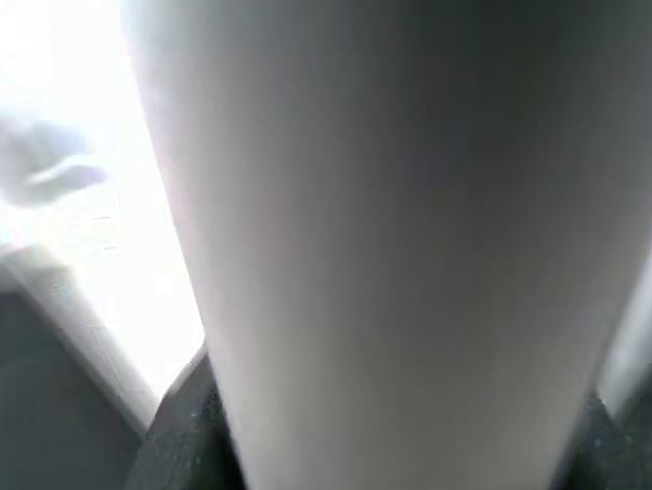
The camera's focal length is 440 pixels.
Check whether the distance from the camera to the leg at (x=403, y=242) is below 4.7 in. Yes
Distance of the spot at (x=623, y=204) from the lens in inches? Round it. 2 in
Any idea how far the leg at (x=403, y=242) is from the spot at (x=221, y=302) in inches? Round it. 1 in
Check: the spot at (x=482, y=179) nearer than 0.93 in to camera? No
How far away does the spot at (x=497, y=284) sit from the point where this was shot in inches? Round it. 2 in
